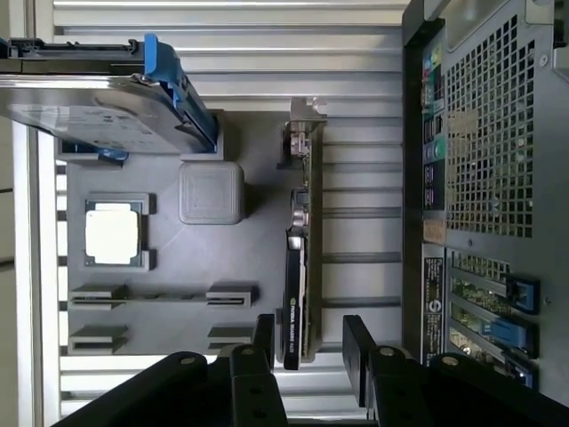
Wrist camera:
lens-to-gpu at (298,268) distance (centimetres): 22.6
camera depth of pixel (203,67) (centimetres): 30.3
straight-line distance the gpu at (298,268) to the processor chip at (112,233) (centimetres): 16.0
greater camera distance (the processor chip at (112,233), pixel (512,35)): processor chip at (112,233)
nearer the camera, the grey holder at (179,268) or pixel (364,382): pixel (364,382)
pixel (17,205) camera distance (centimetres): 30.3
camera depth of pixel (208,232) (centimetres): 29.8
